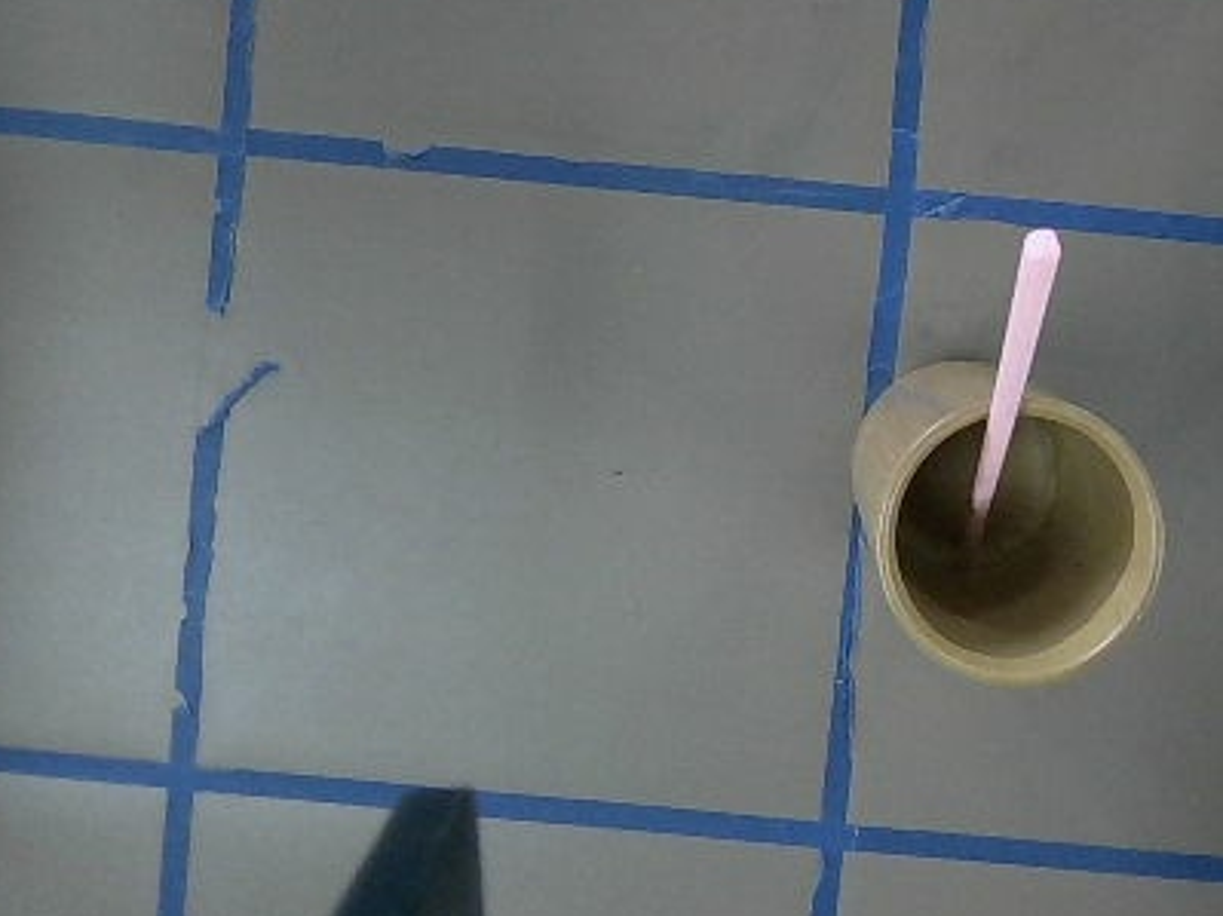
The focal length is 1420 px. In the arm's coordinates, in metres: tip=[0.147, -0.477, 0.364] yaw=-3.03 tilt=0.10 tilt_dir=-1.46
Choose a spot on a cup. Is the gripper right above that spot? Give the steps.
Cup: pixel (1022, 605)
Where the gripper would land: (837, 463)
Offset right in the image ≈ 0.058 m
Offset up in the image ≈ -0.040 m
Image right, in the arm's axes = (cos(yaw), sin(yaw)) = (cos(-3.03), sin(-3.03)) = (-0.994, -0.111)
Image up, in the arm's axes = (-sin(yaw), cos(yaw)) = (0.111, -0.994)
Move = offset right × image right + offset up × image up = 0.058 × (-0.994, -0.111) + (-0.040) × (0.111, -0.994) = (-0.062, 0.033) m
Target = tip + move = (0.147, -0.477) + (-0.062, 0.033) = (0.085, -0.444) m
Distance to move = √((-0.062)² + 0.033²) = 0.070 m
Lined up (within 0.02 m)? 0.070 ≥ 0.02, so no
